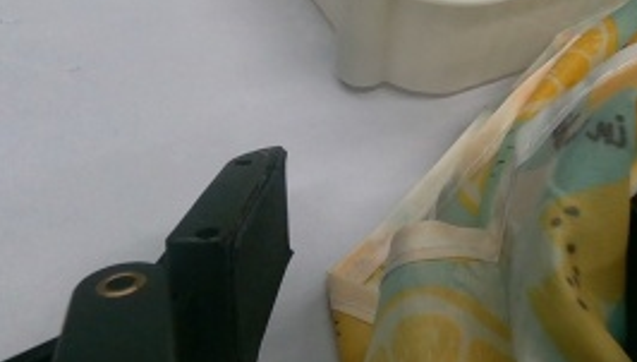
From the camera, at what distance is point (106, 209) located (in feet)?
0.433

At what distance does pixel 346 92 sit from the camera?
157 mm

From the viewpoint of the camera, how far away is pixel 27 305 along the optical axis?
0.118 metres

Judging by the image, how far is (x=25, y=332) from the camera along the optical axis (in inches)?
4.50

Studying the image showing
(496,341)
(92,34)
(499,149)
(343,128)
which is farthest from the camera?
(92,34)

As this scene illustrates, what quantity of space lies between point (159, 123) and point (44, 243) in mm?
42

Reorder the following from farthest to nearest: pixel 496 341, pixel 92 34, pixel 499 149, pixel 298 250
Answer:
pixel 92 34 > pixel 298 250 > pixel 499 149 > pixel 496 341

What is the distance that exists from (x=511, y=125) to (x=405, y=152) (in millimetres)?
49

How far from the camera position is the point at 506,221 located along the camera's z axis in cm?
7.9

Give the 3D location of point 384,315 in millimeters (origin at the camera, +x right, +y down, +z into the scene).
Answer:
(9, 19, 74)

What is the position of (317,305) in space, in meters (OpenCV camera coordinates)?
(0.000, 0.027, 0.117)

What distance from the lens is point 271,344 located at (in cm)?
11.2

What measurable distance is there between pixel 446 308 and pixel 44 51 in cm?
14.9

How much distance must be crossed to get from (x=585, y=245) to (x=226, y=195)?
0.053 metres

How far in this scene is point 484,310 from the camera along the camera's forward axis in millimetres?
72

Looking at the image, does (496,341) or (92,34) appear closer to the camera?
(496,341)

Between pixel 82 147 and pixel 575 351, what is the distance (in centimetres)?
12.7

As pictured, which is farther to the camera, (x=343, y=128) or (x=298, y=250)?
(x=343, y=128)

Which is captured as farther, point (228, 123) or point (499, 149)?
point (228, 123)

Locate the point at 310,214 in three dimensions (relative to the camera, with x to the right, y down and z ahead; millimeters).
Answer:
(-2, 8, 131)

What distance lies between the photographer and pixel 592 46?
10.9cm

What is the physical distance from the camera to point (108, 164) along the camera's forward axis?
14.0 cm
